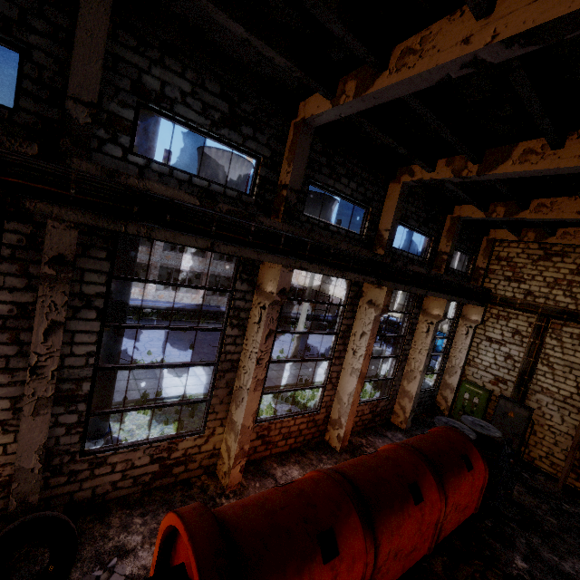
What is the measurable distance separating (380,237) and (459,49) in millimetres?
6404

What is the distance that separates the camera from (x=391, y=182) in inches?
405

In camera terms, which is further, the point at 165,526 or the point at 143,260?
the point at 143,260

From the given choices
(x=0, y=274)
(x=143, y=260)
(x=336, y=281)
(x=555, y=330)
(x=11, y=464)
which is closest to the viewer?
(x=0, y=274)

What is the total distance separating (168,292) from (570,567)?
26755mm

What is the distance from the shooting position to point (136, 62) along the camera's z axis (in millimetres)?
5496

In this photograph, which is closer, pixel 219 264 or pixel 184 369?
pixel 184 369

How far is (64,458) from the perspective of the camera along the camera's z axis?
625cm

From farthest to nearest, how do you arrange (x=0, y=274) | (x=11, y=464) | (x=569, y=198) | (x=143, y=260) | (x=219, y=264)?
(x=219, y=264) > (x=143, y=260) > (x=569, y=198) > (x=11, y=464) > (x=0, y=274)

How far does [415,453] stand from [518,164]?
26.6 ft

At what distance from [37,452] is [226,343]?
13.6 ft

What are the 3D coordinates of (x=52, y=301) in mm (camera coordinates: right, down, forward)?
(-4018, 191, 4898)

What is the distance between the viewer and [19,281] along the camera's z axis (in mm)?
5207

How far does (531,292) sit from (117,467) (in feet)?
58.9

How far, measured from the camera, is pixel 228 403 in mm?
8406

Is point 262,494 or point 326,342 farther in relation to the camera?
point 326,342

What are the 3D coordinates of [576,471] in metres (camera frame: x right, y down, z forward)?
(12.12, 7.68, 12.26)

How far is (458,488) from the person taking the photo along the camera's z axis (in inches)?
318

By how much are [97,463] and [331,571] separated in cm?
546

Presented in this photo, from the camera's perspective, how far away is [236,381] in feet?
27.3

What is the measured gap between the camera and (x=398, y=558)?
21.1ft

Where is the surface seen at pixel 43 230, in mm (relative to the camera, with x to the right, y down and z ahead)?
(-4454, -1075, 5250)

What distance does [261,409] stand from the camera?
43.3 feet
